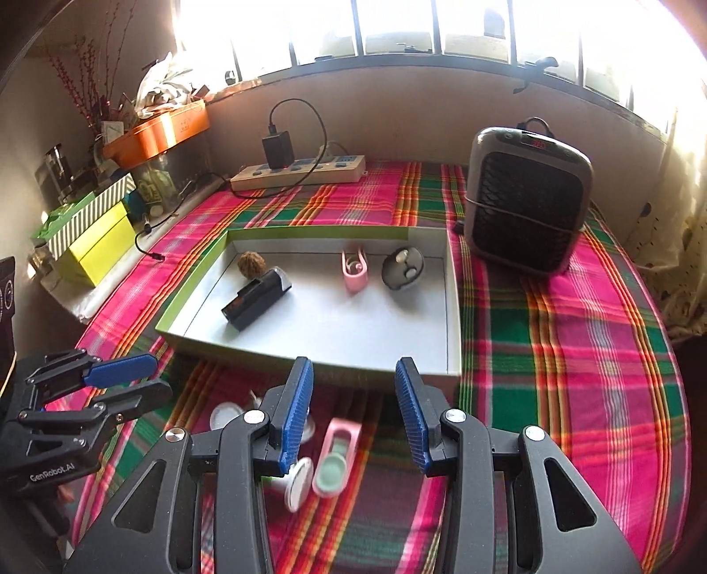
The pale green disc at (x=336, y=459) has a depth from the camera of 128 mm.
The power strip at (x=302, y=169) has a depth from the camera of 432 mm.
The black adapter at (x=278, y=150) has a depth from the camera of 425 mm.
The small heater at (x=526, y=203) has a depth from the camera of 185 mm.
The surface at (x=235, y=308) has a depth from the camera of 218 mm.
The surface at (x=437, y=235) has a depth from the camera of 240 mm.
